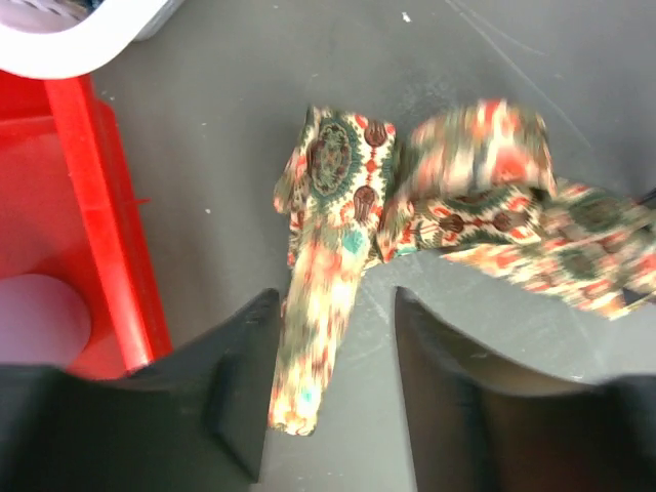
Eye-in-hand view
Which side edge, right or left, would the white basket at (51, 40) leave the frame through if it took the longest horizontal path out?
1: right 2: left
1
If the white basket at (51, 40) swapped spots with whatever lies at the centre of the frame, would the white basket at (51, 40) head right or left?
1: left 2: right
2
